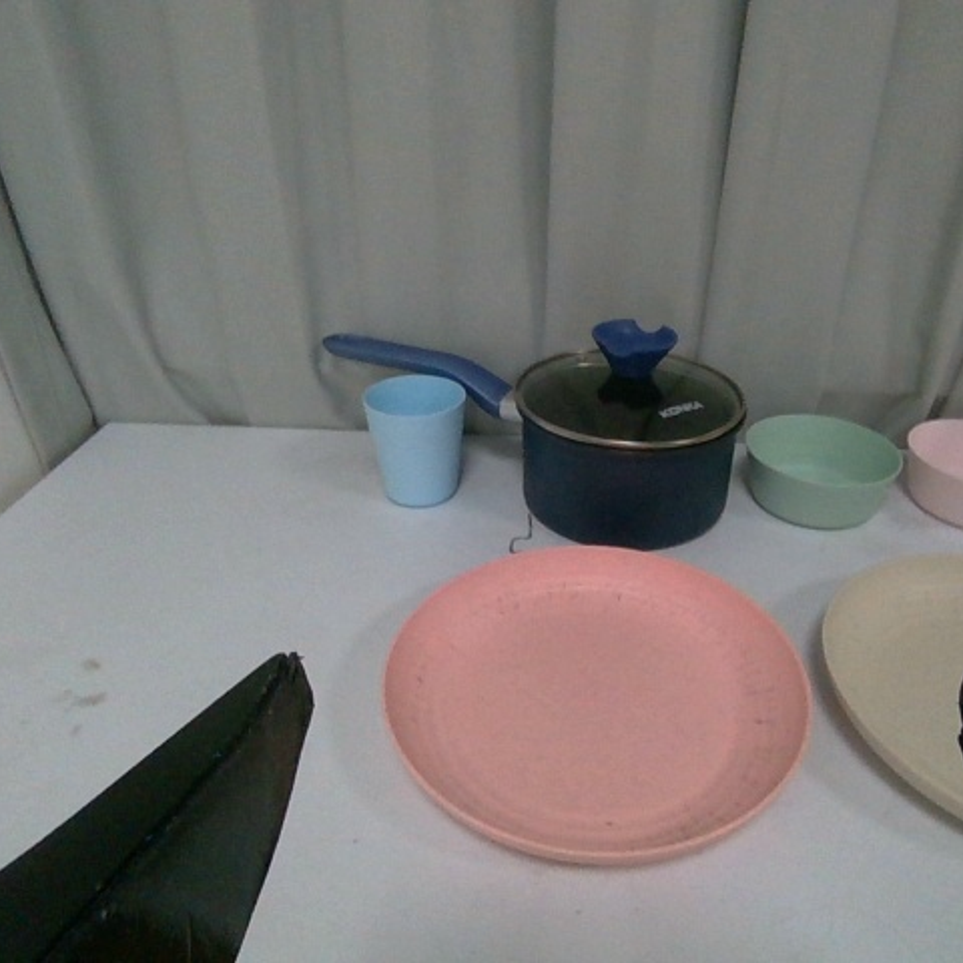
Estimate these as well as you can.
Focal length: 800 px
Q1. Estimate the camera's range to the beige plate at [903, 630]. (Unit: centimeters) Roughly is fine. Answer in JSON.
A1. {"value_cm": 50}

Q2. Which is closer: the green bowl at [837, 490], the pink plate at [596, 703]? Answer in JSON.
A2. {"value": "pink plate"}

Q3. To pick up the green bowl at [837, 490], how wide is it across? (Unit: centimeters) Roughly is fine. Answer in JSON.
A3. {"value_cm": 11}

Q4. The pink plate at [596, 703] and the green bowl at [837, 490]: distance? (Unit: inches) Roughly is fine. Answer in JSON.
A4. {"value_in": 10}

